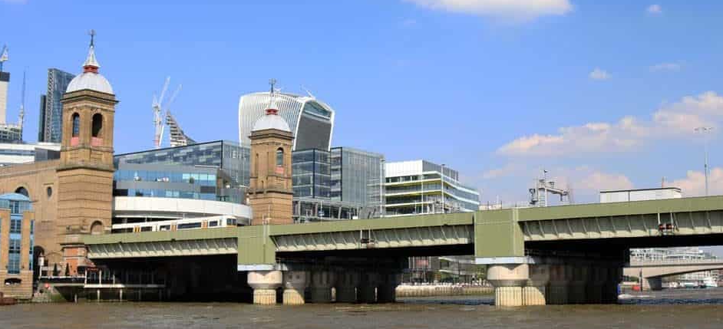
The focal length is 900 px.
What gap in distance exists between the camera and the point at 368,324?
70842mm

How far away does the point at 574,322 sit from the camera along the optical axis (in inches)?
2634

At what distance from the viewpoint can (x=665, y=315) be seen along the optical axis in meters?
76.8

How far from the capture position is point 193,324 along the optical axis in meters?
72.5

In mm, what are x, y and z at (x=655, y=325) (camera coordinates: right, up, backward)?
(20897, -11475, -63881)

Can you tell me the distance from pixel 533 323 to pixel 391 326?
34.4 ft

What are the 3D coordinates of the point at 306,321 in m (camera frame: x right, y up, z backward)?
(-4.47, -12.85, -74.11)

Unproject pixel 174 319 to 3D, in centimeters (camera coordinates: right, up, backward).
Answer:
(-1629, -1352, -7946)

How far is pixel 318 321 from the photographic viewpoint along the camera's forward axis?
7402cm

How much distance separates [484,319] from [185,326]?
23.8 metres

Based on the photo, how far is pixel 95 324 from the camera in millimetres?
73022

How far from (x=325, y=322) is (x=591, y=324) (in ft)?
69.2

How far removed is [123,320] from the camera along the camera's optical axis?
78.1 meters

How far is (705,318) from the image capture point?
71088mm

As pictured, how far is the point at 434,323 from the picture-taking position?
70.8m
